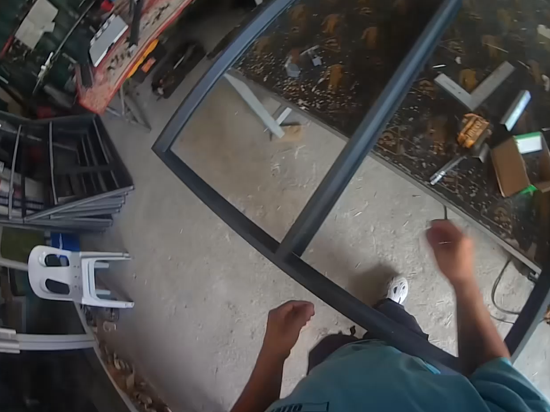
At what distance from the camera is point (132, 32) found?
134.3 centimetres

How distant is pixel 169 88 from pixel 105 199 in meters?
1.111

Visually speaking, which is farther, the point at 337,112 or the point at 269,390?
the point at 337,112

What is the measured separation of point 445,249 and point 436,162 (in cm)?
24.3

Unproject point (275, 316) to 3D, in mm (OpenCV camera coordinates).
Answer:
(-6, 196, 460)

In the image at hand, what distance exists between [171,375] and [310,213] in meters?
1.763

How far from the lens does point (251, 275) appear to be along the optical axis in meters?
1.490

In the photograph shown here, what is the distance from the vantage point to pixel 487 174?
476 mm

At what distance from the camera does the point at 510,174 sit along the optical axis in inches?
17.49

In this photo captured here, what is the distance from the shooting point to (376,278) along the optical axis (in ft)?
4.076

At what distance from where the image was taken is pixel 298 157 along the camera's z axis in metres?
1.495

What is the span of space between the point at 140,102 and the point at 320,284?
8.119 feet

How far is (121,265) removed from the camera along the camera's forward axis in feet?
6.309

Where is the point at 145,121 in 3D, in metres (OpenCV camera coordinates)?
(-1.151, -0.681, 2.088)

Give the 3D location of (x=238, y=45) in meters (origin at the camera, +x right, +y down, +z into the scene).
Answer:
(-0.157, -0.560, 0.850)

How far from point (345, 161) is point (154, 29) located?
1734mm

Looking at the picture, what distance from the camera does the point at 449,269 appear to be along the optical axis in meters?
0.368

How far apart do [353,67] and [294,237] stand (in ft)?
1.613

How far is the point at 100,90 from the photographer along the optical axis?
148.8 cm
